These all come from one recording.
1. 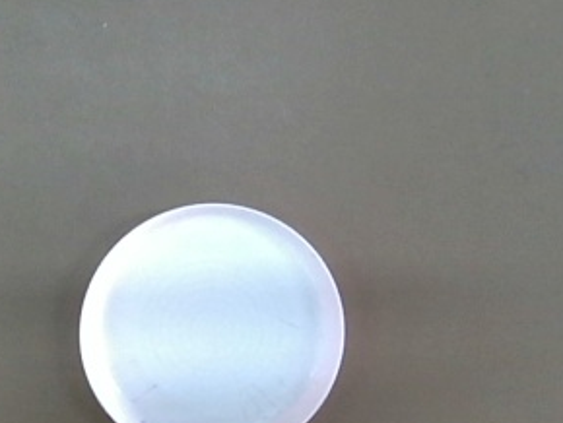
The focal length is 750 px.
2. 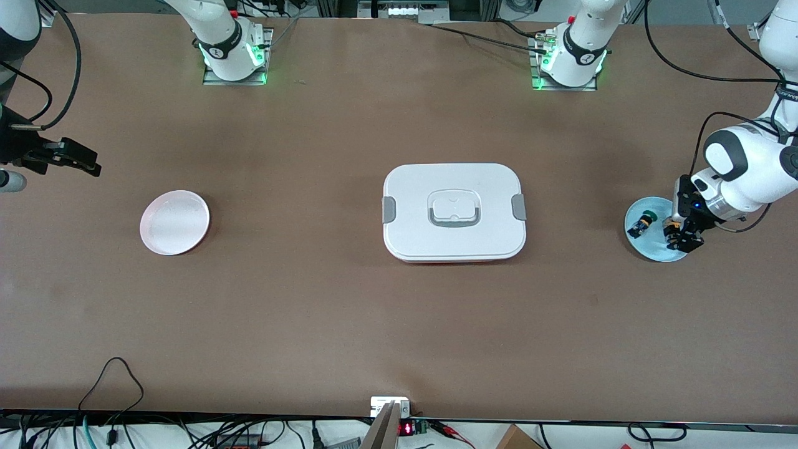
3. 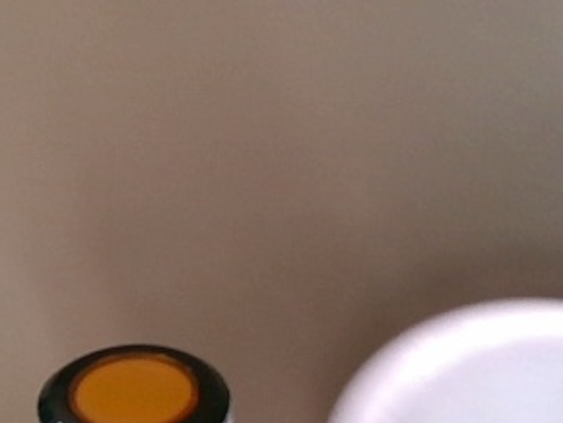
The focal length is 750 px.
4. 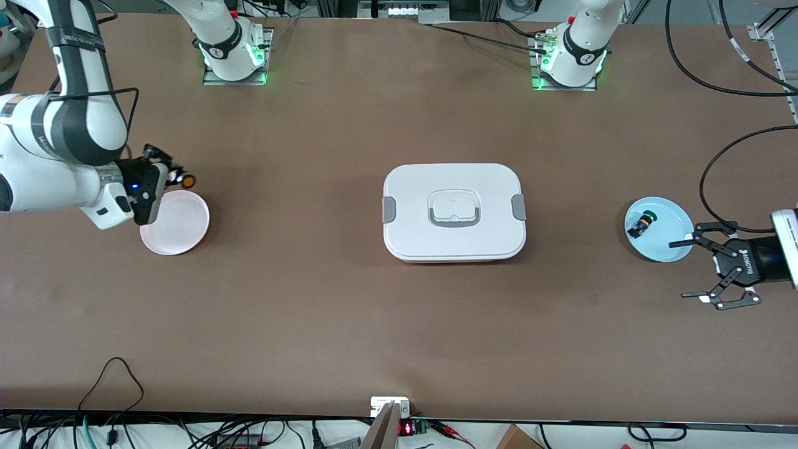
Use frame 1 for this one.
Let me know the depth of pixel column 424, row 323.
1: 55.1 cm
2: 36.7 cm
1
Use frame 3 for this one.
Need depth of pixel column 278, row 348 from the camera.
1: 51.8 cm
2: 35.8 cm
2
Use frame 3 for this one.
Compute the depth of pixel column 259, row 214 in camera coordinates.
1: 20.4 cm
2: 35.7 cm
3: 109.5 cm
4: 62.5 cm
2
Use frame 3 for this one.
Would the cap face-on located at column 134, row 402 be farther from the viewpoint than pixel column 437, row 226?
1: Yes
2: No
2
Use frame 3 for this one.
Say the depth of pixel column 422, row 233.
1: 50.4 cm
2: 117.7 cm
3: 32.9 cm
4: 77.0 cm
3
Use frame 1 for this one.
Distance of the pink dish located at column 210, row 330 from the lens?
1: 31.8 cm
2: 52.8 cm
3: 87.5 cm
2
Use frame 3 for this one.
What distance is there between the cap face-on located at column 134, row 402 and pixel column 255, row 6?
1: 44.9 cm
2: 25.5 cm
2
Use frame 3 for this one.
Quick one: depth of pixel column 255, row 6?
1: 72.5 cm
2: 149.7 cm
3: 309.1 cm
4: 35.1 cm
4
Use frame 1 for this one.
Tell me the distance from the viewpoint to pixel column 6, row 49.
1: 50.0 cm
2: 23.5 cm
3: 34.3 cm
1
